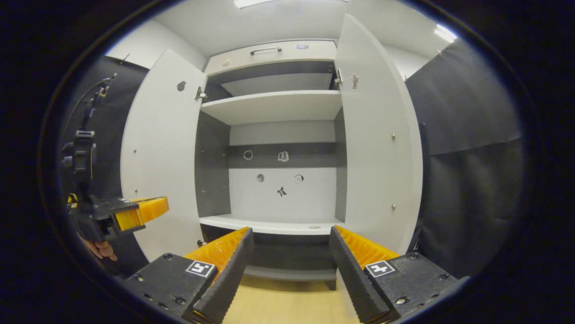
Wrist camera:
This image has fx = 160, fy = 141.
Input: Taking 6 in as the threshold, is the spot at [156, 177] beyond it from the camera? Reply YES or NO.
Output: YES.
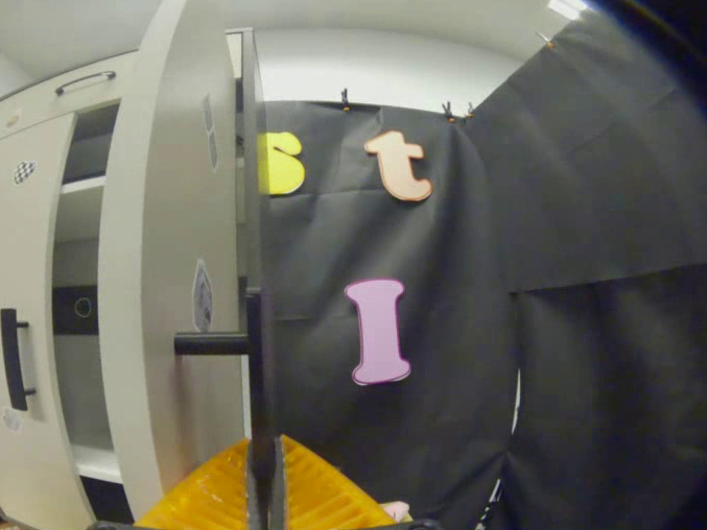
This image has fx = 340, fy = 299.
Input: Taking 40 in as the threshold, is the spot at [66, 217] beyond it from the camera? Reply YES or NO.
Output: NO.
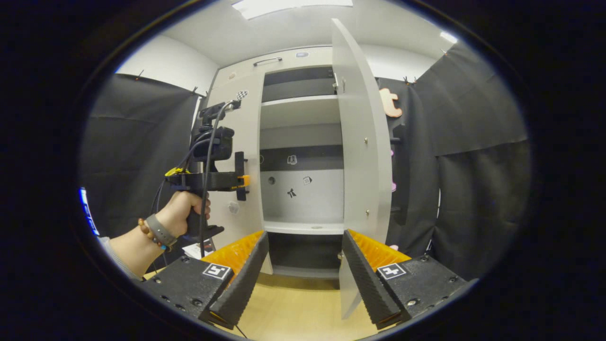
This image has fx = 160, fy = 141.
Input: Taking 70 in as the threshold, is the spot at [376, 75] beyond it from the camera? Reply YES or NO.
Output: NO.
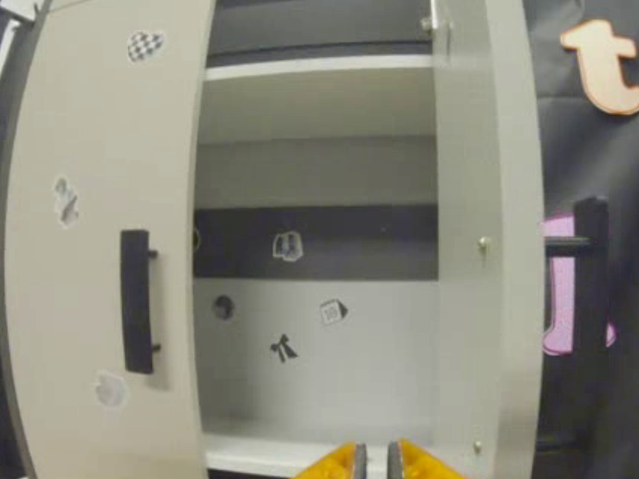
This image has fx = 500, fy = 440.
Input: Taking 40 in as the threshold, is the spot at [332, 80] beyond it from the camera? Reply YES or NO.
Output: NO.
